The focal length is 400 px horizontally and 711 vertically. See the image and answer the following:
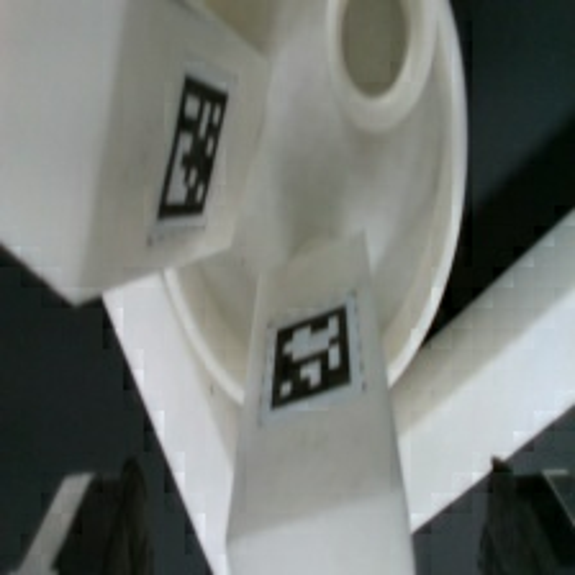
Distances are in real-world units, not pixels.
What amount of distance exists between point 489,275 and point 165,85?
0.124 metres

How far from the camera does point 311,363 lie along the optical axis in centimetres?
10.9

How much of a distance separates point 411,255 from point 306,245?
39 mm

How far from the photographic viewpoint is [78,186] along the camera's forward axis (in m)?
0.075

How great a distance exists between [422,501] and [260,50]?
0.349 ft

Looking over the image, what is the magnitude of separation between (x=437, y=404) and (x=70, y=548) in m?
0.109

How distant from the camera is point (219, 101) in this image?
0.368 feet

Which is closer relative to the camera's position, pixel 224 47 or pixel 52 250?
pixel 52 250

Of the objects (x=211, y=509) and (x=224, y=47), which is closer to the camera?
(x=224, y=47)

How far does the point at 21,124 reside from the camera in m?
0.072

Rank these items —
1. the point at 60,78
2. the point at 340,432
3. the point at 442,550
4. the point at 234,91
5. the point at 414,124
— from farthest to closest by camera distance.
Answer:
the point at 442,550
the point at 414,124
the point at 234,91
the point at 340,432
the point at 60,78

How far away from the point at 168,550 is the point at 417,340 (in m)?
0.129

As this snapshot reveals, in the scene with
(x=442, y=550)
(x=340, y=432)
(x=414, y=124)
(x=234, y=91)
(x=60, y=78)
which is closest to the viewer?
(x=60, y=78)

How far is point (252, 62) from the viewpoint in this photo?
0.424ft

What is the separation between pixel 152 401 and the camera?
0.483ft

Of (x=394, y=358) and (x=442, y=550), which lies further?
(x=442, y=550)

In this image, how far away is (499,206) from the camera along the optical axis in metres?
0.151

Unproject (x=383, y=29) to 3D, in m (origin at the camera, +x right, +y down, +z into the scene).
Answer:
(0.032, -0.049, 0.140)

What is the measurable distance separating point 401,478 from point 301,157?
0.284ft

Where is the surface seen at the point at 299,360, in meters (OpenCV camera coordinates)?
(0.002, 0.012, 0.110)

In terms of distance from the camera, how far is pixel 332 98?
0.147 m

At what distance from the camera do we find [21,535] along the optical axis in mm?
200

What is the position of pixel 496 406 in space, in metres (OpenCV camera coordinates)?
(0.067, 0.023, 0.132)
